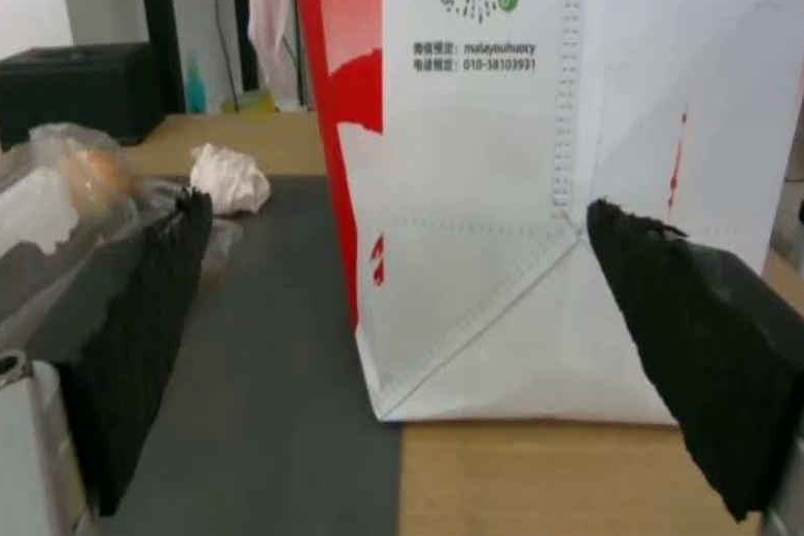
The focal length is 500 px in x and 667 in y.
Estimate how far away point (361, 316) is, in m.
0.31
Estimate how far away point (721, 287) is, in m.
0.09
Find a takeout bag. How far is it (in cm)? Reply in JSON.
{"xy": [584, 136], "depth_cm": 24.8}
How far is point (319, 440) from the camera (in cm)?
30.8
